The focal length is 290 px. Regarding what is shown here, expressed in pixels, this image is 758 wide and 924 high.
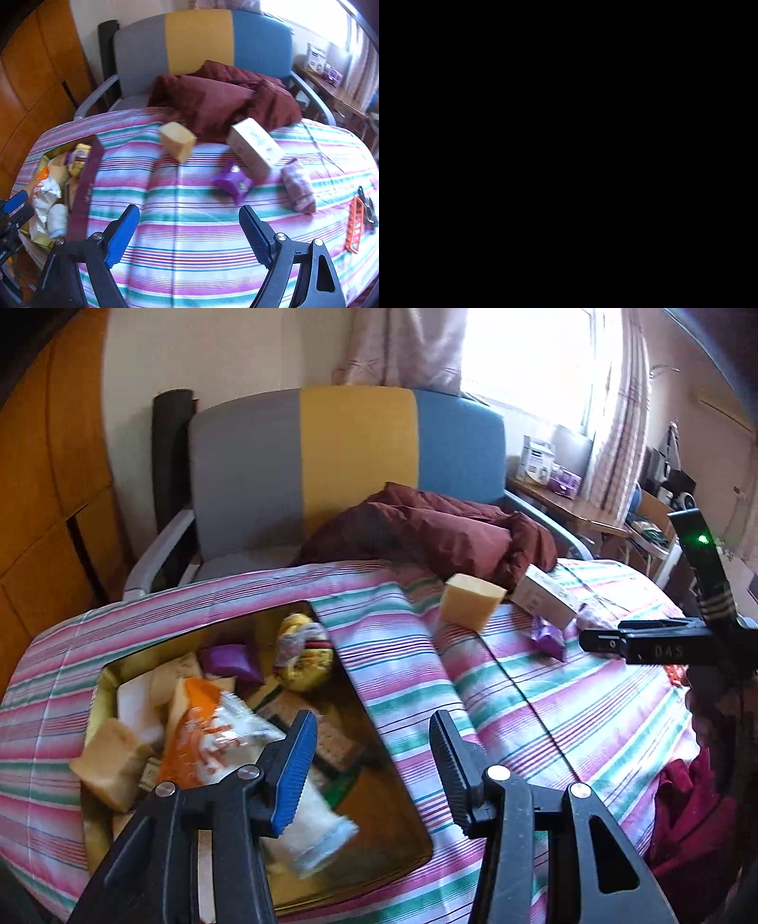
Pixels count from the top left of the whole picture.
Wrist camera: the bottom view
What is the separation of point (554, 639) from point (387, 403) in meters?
0.888

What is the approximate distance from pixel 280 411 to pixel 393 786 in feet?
3.280

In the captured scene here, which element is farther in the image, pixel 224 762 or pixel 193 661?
pixel 193 661

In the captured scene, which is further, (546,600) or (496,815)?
(546,600)

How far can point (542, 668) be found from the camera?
0.324 meters

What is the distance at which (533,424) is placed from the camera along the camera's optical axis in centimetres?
100.4

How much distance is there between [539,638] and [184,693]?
381mm

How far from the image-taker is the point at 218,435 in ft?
2.180

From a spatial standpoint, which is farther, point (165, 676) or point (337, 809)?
point (165, 676)

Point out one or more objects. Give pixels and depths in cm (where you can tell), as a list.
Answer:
- purple pouch [230, 663]: 27.1 cm
- orange-white snack bag [208, 735]: 15.1 cm
- gold tray [408, 824]

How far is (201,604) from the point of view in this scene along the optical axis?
0.388 metres

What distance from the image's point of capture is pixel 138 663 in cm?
26.1

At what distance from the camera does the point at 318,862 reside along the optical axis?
14.3cm

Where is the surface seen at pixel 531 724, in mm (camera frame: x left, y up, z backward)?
(-165, -90, -262)

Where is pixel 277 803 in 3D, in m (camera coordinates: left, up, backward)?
(0.027, -0.046, -0.069)

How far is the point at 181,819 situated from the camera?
0.056 metres

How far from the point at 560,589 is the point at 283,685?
15.76 inches

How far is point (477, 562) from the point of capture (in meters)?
0.390
